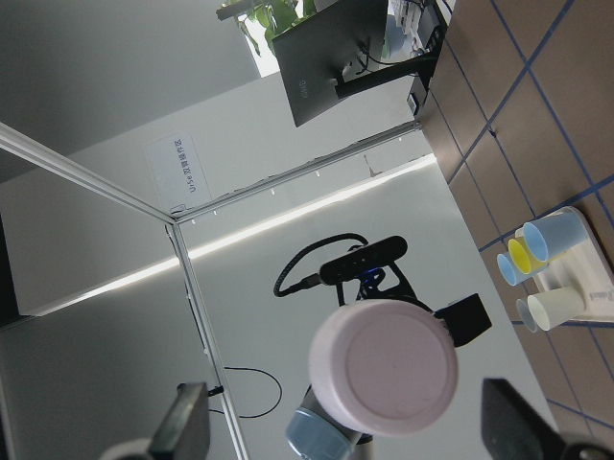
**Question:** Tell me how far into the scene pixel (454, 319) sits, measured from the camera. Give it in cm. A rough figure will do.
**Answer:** Approximately 33 cm.

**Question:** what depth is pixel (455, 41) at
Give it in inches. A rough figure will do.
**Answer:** The camera is 40 in from pixel (455, 41).

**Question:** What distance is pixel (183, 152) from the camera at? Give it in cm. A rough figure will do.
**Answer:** I'd estimate 289 cm.

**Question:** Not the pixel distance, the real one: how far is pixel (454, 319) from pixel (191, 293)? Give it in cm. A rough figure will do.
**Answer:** ~133 cm

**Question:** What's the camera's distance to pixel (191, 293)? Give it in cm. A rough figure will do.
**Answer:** Roughly 154 cm from the viewpoint.

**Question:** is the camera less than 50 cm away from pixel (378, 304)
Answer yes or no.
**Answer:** yes

